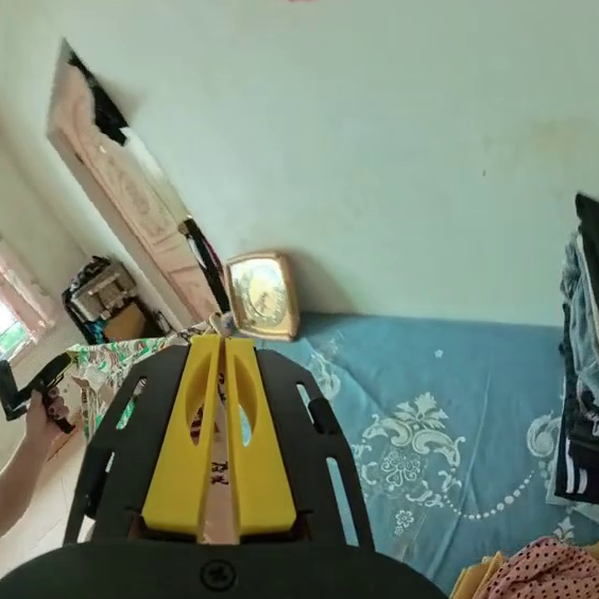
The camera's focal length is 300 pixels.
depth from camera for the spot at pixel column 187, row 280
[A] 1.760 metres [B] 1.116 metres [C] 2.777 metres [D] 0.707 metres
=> A
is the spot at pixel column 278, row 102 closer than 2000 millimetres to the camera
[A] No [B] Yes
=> B
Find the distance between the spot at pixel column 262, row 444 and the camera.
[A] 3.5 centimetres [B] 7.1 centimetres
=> B
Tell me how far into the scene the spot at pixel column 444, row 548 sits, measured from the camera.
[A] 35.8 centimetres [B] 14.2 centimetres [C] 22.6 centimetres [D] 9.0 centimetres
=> A
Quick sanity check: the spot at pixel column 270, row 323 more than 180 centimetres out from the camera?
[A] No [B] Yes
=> A
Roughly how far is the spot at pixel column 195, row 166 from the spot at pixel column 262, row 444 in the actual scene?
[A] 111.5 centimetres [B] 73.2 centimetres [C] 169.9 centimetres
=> A
